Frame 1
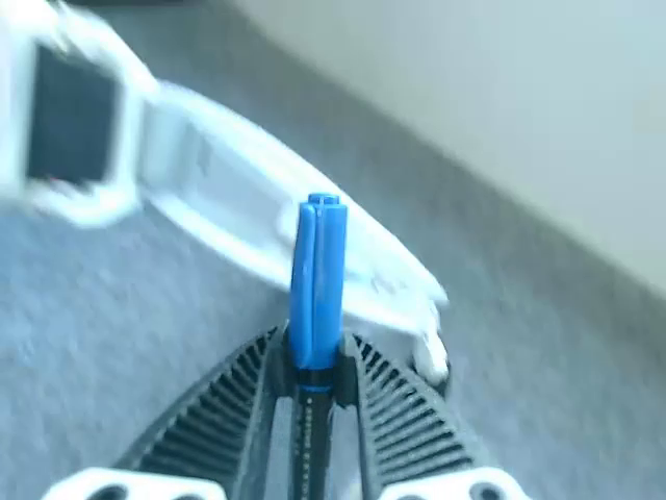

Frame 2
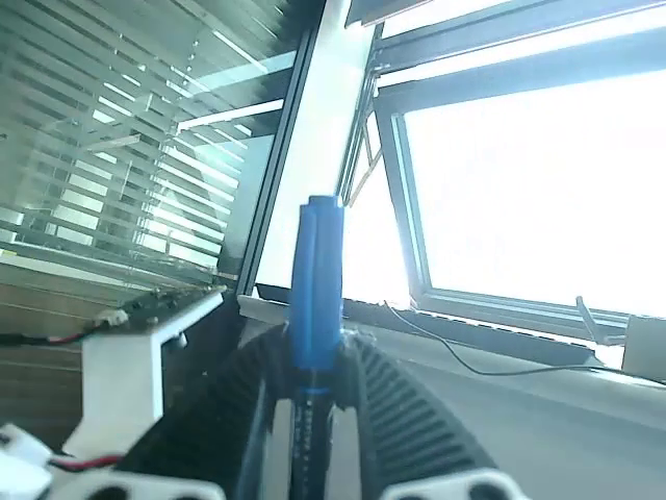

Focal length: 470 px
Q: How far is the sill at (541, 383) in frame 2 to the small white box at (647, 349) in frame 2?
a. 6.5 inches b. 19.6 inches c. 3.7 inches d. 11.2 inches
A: c. 3.7 inches
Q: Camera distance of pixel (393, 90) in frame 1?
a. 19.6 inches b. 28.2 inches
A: a. 19.6 inches
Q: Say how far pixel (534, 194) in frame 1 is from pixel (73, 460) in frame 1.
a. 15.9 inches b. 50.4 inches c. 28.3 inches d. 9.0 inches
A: a. 15.9 inches
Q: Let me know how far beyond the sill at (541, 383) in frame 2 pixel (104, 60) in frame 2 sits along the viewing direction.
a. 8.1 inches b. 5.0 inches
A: a. 8.1 inches
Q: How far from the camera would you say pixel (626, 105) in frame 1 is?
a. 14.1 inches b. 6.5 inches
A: a. 14.1 inches
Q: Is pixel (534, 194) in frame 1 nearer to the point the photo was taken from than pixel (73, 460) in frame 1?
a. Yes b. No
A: b. No
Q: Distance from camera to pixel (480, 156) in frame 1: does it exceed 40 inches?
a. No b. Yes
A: a. No
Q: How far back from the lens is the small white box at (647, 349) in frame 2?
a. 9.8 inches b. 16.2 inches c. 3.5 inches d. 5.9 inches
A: b. 16.2 inches
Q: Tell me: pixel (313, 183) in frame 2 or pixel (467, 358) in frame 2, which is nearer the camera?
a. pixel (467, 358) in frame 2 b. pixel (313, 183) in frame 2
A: a. pixel (467, 358) in frame 2
